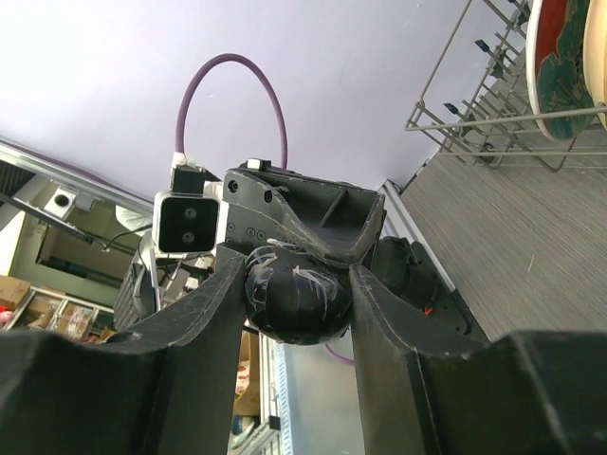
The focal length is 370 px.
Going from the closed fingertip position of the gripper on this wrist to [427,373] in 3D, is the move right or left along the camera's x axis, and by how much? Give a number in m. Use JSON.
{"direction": "right", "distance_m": 0.021}

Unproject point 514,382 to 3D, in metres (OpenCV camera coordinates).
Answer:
(0.022, 0.017, 0.039)

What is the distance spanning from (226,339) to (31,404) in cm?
7.1

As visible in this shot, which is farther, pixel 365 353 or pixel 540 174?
pixel 540 174

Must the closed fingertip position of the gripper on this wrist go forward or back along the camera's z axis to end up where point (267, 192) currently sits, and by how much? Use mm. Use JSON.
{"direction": "forward", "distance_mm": 65}

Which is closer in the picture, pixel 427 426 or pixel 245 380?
pixel 427 426

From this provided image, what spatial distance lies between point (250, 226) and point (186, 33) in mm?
510

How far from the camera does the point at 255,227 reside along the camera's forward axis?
247 mm

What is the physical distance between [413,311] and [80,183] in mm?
787

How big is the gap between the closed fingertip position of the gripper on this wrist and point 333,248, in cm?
1.7

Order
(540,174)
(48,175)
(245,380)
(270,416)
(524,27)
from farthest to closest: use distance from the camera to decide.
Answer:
1. (245,380)
2. (270,416)
3. (48,175)
4. (524,27)
5. (540,174)

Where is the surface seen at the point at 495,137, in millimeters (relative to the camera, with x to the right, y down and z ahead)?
(289, -135, 558)

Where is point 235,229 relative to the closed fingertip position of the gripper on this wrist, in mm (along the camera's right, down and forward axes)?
(-45, -16, 105)

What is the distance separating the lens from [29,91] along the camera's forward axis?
0.64 metres

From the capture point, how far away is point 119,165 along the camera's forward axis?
2.403 feet

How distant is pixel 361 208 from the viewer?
0.698 feet

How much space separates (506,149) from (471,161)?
0.335 ft

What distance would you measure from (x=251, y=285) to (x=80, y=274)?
17.308 feet

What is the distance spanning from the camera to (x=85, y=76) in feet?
2.08

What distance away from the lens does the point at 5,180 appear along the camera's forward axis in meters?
3.32

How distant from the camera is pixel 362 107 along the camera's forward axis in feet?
2.35

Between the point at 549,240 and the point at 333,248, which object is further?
the point at 549,240

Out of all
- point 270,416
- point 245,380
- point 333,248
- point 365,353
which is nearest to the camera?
point 365,353

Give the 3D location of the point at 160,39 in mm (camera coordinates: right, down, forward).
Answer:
(-240, -312, 612)

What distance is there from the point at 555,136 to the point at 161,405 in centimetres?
43.3

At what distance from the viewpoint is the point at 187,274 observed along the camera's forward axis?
34.88 inches

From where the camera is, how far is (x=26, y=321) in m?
3.48
